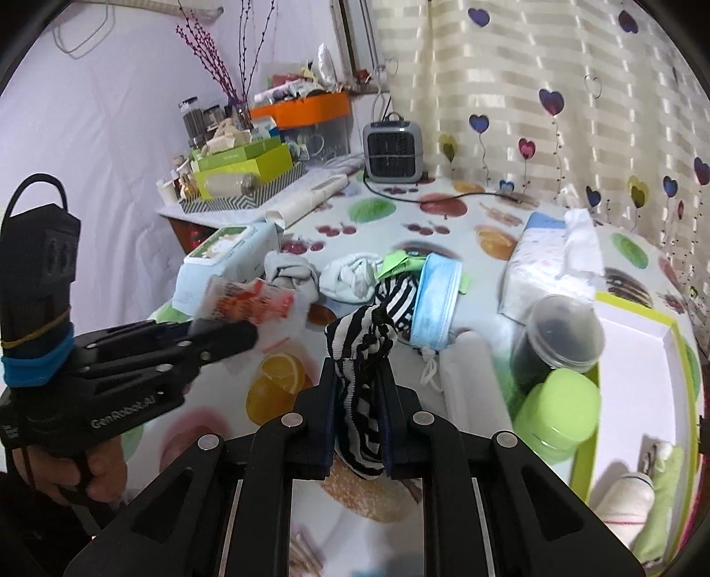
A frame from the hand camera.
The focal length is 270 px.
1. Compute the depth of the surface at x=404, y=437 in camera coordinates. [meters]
0.073 meters
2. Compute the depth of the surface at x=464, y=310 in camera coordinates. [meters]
0.260 meters
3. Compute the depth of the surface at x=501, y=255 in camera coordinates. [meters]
0.315 meters
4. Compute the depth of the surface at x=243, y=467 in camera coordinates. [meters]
0.063 meters
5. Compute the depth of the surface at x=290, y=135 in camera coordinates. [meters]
0.677 meters
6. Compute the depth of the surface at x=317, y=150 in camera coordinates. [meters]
0.706 meters
